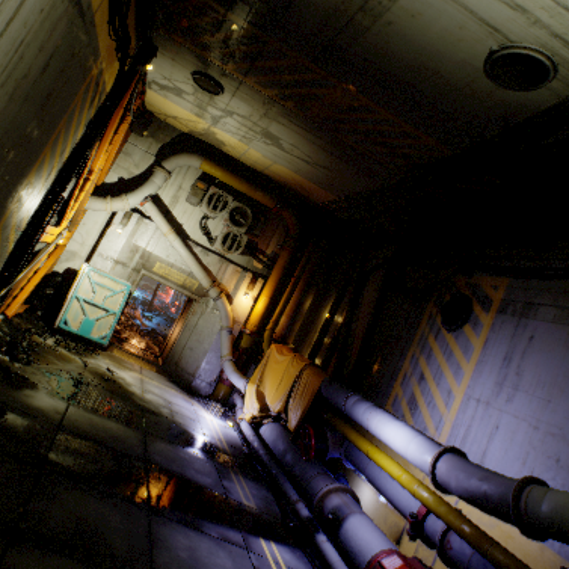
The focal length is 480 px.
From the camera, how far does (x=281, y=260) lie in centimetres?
1582

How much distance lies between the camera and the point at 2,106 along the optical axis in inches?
181

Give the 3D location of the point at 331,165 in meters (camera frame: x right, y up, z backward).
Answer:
(1.17, 3.13, -12.20)

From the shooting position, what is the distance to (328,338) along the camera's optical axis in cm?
1507

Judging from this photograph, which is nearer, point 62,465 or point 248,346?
point 62,465

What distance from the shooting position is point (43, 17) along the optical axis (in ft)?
14.3

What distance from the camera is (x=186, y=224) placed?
15395 millimetres

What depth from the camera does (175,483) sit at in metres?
8.01

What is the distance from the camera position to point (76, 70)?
20.3 feet

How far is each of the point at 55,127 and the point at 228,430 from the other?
28.9 feet

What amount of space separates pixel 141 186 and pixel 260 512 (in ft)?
31.7

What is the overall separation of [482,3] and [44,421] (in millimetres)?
8358

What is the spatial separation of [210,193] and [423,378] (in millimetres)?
8381

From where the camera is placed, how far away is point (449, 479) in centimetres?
701

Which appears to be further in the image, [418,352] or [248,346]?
[248,346]

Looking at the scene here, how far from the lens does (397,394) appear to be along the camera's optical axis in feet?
35.7

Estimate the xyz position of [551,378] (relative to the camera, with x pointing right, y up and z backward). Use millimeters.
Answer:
(3949, -1317, -7746)

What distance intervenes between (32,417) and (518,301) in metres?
8.31

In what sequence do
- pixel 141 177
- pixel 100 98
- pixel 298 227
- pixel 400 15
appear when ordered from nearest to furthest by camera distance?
1. pixel 400 15
2. pixel 100 98
3. pixel 141 177
4. pixel 298 227

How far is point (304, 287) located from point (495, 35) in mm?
10719

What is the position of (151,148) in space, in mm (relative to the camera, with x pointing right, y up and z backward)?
(-4320, 4439, -14890)

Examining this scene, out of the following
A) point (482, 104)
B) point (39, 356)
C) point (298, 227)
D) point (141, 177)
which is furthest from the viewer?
point (298, 227)

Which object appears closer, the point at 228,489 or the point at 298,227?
the point at 228,489
